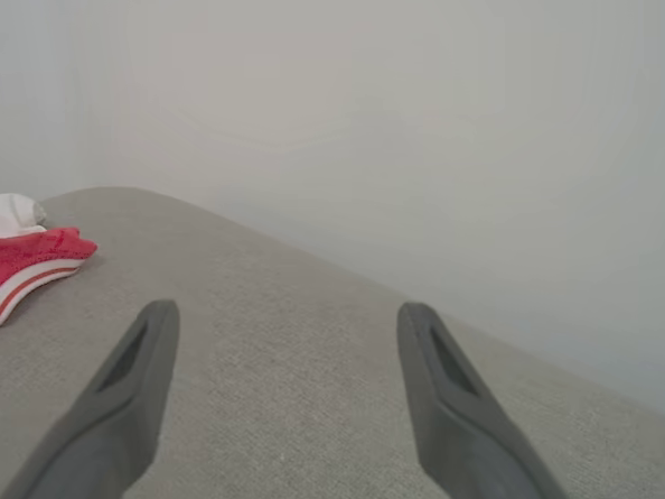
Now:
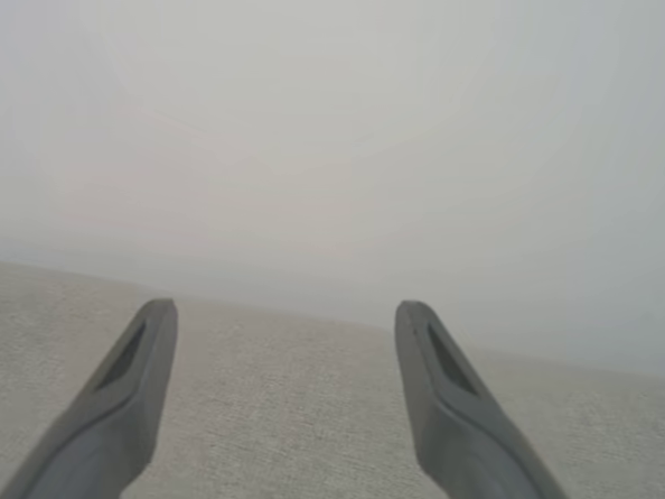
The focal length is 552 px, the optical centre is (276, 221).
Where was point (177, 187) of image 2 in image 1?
[503, 210]
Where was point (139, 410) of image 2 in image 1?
on the gripper
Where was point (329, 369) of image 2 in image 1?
out of view
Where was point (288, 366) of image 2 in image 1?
out of view
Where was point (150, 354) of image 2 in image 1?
on the gripper
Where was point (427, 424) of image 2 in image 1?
on the gripper
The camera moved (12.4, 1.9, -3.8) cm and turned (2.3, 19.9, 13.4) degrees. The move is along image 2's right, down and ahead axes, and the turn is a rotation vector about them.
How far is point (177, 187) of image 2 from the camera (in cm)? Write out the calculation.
Match in image 1: (503, 210)
Lens distortion: small
Without the rotation = (503, 210) rotated by (-2.3, -19.9, -13.4) degrees = (296, 205)
Disparity in x = 296 - 177 = 119 px
Pixels from centre = 296 - 276 = 20 px
Depth = (focal length × move right - pixels from centre × move ahead) / disparity = (552 × 12.4 - 20 × (-3.8)) / 119 = (6844.8 - (-76)) / 119 = 6920.8 / 119 = 58.2 cm
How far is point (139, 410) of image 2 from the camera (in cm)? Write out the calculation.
Match in image 1: it moves with the camera, so can't triangulate
Depth by eye ≈ 8.2 cm
